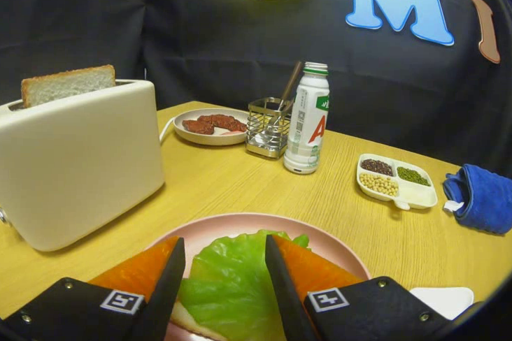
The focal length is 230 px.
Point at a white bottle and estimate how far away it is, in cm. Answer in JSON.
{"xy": [313, 90], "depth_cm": 32.6}
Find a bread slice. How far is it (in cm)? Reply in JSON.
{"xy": [52, 86], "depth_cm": 17.1}
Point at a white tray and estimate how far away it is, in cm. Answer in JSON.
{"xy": [415, 195], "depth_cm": 27.7}
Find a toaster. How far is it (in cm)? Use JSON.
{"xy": [68, 149], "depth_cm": 18.1}
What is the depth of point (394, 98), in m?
0.528
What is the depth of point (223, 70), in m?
0.823
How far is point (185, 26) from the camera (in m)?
0.828
